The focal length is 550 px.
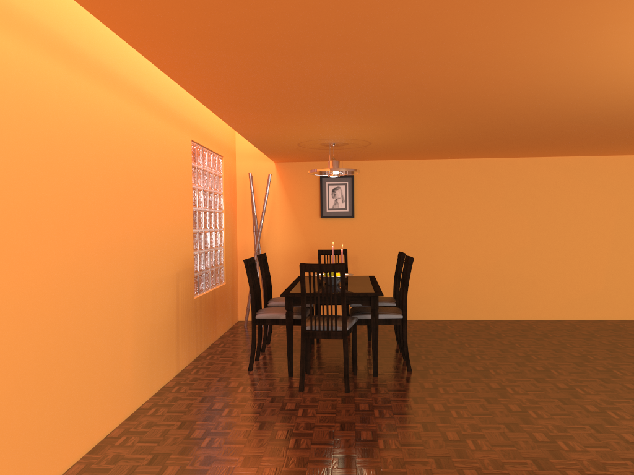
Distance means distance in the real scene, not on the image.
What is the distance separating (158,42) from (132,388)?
6.34 feet

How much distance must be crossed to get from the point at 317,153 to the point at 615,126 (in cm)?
247

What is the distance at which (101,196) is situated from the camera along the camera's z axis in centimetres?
271

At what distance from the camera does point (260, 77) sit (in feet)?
8.20

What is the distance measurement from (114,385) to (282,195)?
3.38 metres

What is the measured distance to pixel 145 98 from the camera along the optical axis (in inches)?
130

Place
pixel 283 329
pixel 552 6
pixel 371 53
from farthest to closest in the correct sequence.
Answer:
1. pixel 283 329
2. pixel 371 53
3. pixel 552 6

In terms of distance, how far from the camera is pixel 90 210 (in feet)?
8.51

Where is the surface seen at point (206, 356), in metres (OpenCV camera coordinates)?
(-0.88, 0.95, 4.37)

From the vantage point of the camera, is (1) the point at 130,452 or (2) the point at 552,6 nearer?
(2) the point at 552,6

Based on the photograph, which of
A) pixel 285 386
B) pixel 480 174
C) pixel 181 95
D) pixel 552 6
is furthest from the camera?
pixel 480 174

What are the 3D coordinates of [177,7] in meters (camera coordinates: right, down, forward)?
(-0.43, -0.71, 1.68)

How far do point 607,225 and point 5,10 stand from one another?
5.64 m

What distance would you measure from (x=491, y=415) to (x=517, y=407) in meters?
0.22

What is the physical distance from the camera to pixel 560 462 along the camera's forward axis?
2.37 m

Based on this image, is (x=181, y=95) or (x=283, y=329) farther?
(x=283, y=329)

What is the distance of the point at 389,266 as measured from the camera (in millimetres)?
5875

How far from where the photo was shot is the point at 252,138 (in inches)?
167

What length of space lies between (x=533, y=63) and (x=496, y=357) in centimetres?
256

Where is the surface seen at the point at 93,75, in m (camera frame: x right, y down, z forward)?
(-1.08, -0.78, 2.65)

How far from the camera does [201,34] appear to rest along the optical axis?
1.93 meters

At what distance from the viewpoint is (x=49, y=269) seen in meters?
2.24

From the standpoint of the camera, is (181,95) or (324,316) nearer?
(324,316)
